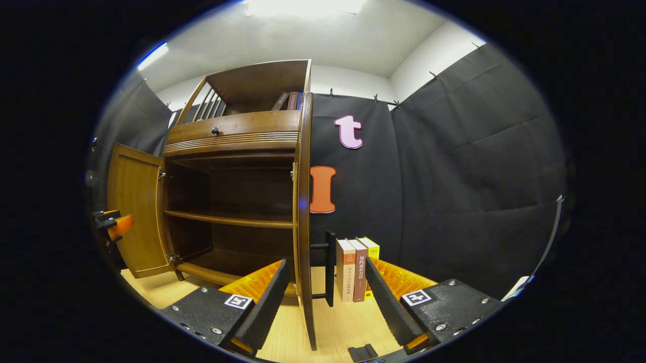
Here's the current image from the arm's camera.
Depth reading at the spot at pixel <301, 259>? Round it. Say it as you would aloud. fifteen centimetres
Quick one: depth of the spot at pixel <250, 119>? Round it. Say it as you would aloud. forty-six centimetres
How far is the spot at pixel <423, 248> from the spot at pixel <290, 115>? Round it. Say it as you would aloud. one hundred five centimetres
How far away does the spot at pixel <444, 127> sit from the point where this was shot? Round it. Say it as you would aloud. sixty-nine centimetres
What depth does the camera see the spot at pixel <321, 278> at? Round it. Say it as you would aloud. seventy-three centimetres
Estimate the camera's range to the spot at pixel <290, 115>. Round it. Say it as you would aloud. forty-seven centimetres
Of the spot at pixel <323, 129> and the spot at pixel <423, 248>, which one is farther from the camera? the spot at pixel <323, 129>
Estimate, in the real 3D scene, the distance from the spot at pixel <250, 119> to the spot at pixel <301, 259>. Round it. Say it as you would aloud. fifty-one centimetres
